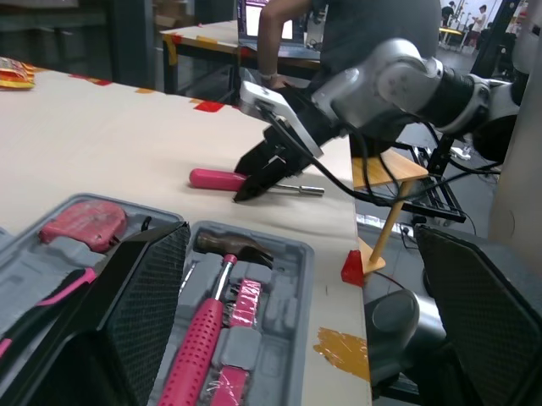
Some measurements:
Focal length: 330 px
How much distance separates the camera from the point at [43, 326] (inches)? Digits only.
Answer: 8.5
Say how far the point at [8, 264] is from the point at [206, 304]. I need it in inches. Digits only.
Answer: 6.2
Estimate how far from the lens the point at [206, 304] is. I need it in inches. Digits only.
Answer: 9.7
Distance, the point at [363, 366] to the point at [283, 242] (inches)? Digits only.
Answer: 4.9
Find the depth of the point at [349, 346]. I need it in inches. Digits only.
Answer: 10.2
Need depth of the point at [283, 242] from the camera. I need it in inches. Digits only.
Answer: 12.6
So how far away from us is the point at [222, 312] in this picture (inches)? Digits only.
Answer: 9.7
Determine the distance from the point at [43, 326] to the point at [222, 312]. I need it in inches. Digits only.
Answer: 4.6
